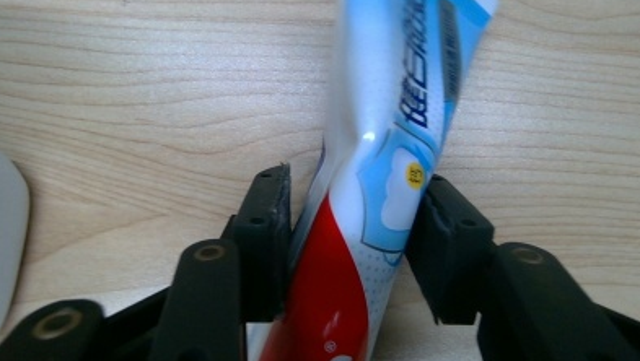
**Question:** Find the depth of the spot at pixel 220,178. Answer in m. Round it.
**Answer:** 0.12 meters

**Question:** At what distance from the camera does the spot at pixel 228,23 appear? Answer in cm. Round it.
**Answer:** 12 centimeters

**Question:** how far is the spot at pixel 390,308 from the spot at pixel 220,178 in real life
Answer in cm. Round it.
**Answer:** 7 centimeters

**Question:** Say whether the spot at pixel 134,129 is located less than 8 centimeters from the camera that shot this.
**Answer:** no

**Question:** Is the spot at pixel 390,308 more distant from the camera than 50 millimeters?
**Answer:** yes

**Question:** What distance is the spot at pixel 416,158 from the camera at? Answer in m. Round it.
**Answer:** 0.08 meters

